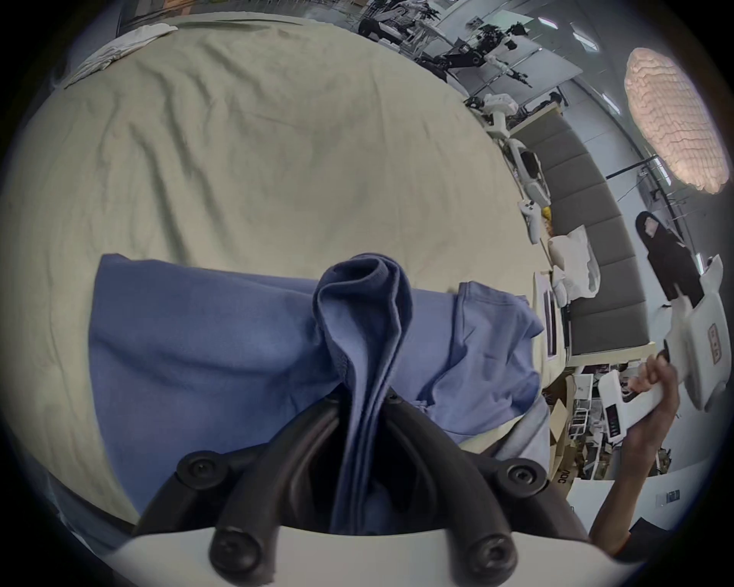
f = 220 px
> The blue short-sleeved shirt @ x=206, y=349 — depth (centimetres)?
8.7 centimeters or so.
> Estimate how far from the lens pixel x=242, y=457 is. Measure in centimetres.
Depth: 4.8 centimeters.
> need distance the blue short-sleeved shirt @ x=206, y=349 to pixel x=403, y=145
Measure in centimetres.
29.0 centimeters
